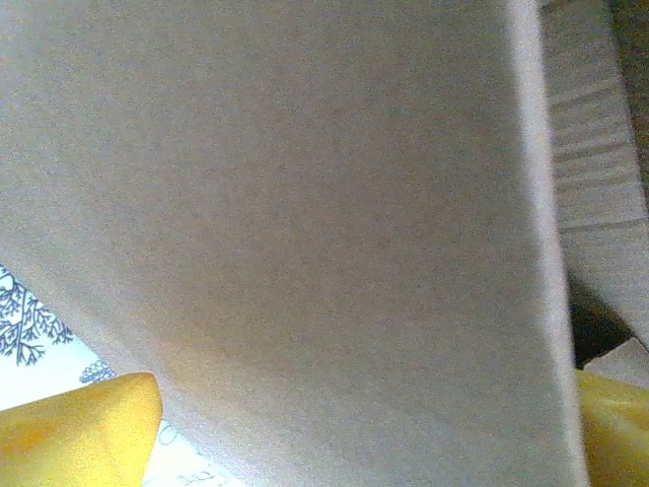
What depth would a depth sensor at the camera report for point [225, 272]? Its depth is about 7.6 cm.
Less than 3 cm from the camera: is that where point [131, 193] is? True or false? false
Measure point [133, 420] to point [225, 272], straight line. 4.0 cm or so.
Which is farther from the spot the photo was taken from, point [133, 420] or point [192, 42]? Farther: point [133, 420]
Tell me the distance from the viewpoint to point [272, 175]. I'd estimate 5.6 cm.
